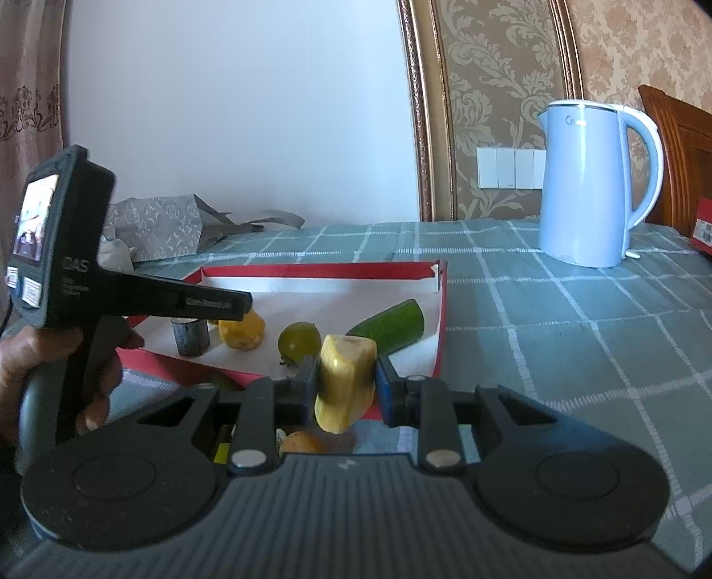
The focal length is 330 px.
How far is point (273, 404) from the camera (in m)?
0.08
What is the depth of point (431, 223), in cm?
62.6
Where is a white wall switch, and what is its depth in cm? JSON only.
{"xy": [485, 153], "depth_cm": 62.3}
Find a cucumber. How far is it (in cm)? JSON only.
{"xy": [399, 326], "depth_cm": 25.8}
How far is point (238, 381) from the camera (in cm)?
21.4
